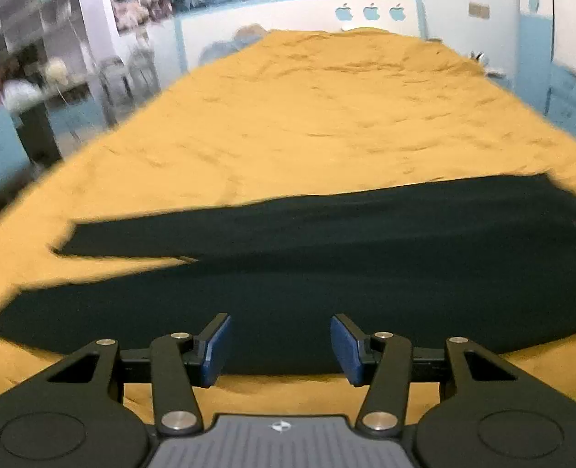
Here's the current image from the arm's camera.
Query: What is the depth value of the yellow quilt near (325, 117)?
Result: About 92.0 centimeters.
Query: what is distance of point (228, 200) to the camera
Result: Point (228, 200) sits about 60.0 centimeters away.
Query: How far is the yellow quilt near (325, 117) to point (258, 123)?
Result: Just about 18.9 centimeters.
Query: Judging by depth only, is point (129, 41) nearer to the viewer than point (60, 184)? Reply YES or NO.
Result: NO
